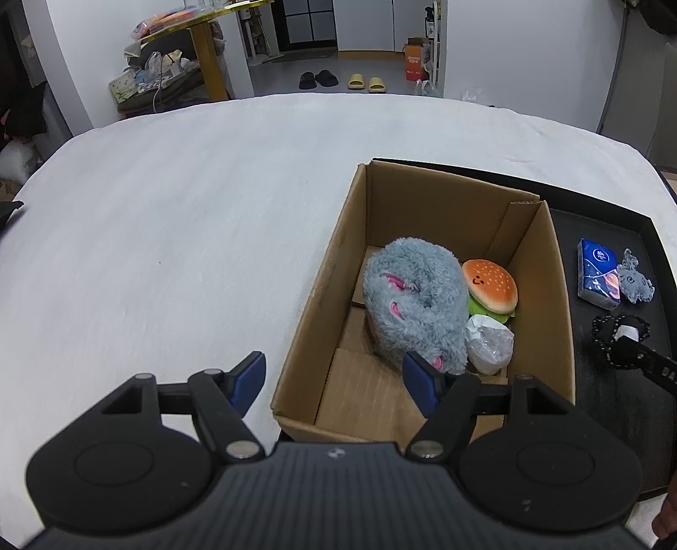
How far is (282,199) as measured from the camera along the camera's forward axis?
0.37 metres

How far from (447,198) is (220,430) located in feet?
0.71

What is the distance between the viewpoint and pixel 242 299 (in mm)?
286

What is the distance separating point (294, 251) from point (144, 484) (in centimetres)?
28.2

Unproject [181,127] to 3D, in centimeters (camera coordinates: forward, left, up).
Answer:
(57.4, 33.5, 33.5)

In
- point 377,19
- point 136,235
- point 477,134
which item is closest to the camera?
point 136,235

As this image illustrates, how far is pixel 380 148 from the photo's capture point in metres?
0.43

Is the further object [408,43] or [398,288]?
[408,43]

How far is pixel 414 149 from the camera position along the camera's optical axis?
16.72 inches

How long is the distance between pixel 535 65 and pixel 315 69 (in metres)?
1.58

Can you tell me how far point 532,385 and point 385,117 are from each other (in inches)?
20.52

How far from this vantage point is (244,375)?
0.365ft

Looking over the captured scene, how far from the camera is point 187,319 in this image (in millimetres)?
278

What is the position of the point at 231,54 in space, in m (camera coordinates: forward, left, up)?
(1.283, 0.541, 1.195)

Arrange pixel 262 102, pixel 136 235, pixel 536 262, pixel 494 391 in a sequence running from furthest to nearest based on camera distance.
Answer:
pixel 262 102
pixel 136 235
pixel 536 262
pixel 494 391

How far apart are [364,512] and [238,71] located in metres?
1.88

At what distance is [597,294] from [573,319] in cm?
3.7

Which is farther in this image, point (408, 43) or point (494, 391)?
point (408, 43)

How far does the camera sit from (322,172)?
40.0cm

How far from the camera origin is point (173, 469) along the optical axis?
0.05m

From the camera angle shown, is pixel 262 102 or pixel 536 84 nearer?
pixel 262 102

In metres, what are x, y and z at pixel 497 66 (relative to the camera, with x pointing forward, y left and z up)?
(1.027, -0.733, 0.963)

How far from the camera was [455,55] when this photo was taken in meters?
1.05
